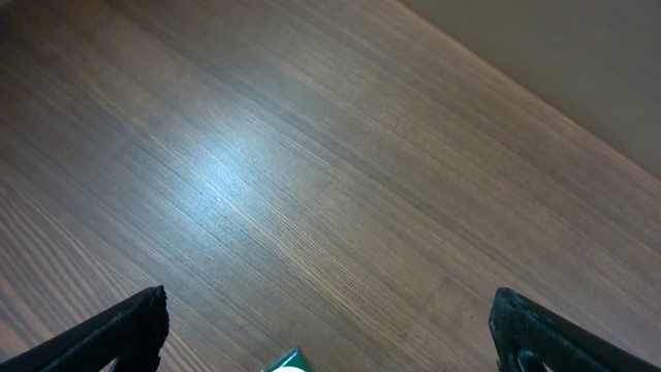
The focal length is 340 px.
### What distance is the spot at x=475, y=50 from the camera at? Reply in plain English.
Close to 468 millimeters.

### how far between the spot at x=101, y=35 and the spot at x=166, y=302
Reply in plain English.
352 millimeters

### Could you check which is nearer to the camera, the spot at x=39, y=23 or the spot at x=166, y=302? Reply in plain English.
That would be the spot at x=166, y=302.

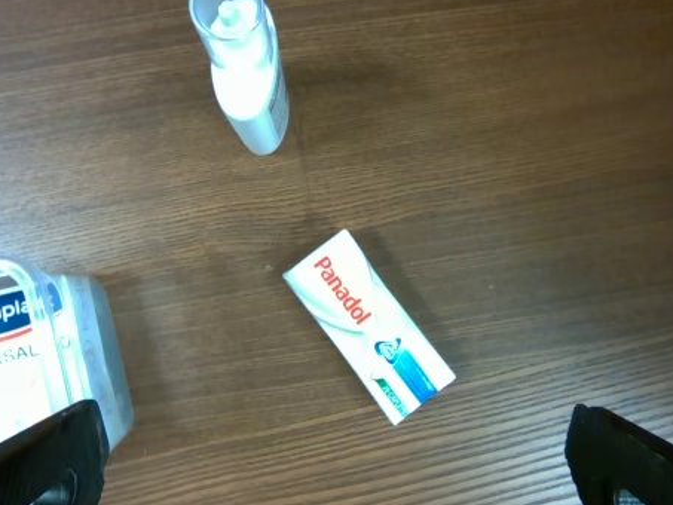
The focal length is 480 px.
### What distance is the spot at x=216, y=306 from the camera at? Reply in plain English.
Close to 327 millimeters.

### how far between the spot at x=241, y=107 and the spot at x=216, y=306
Reply in plain English.
145 millimeters

### Could you check which is nearer to the camera, the spot at x=241, y=107 or the spot at x=177, y=296? Reply in plain English.
That would be the spot at x=241, y=107.

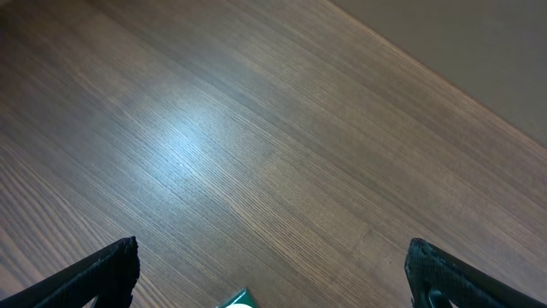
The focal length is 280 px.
### What distance is the spot at x=432, y=213 from the camera at? Reply in plain English.
Close to 384 millimeters.

### how far between the spot at x=276, y=107 and the spot at x=340, y=13
Reply in plain English.
223 millimeters

### Could you check which is nearer to the camera, the spot at x=292, y=204 or the spot at x=340, y=13? Reply in plain English.
That would be the spot at x=292, y=204.

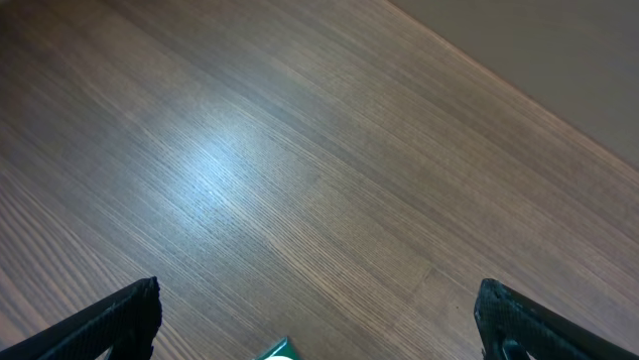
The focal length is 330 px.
### What distance is the spot at x=570, y=174 from the camera at? Reply in plain English.
Close to 423 millimeters.

### how far between the spot at x=351, y=199 and the spot at x=384, y=127
Reply in plain English.
108 millimeters

### Could you check which is nearer to the camera, the spot at x=331, y=344 or the spot at x=384, y=127? Reply in plain English.
That would be the spot at x=331, y=344.

